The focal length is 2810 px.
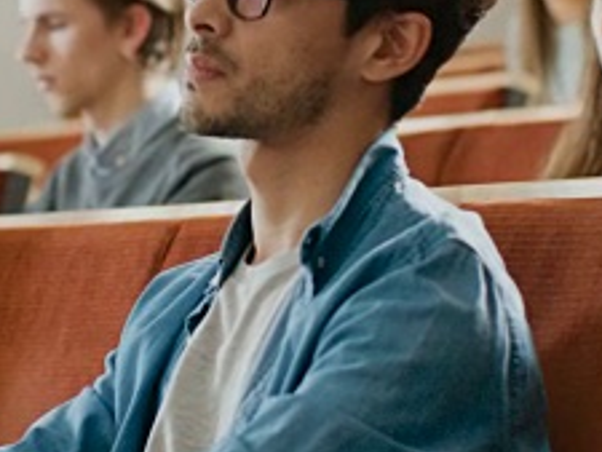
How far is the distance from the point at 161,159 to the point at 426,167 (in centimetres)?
86

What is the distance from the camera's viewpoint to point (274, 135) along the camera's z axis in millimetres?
2004

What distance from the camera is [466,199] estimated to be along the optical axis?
2119 millimetres

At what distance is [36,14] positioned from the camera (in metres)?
4.44

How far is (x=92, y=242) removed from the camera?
2477 millimetres

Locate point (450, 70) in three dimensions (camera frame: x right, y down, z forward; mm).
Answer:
(290, -301, 5480)

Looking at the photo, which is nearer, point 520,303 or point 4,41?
point 520,303

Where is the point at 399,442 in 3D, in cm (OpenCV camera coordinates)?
(6, 13, 175)

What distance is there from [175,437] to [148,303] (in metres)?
0.19

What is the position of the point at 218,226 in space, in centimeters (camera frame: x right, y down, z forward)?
(-7, 0, 233)

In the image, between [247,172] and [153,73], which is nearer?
[247,172]

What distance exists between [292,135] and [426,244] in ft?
0.64

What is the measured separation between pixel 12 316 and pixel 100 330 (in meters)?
0.14

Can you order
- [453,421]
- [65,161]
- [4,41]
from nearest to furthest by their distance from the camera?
[453,421], [65,161], [4,41]

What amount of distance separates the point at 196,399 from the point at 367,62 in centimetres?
27

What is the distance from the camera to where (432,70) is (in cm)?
205

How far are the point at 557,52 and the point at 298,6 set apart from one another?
2908 mm

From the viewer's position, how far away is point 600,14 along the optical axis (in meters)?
3.14

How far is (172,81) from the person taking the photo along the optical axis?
4.40 meters

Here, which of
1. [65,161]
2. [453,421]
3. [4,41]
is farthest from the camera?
[4,41]

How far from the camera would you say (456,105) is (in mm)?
4411

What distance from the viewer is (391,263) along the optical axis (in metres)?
1.85

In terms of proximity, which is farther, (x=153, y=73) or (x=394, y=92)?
(x=153, y=73)
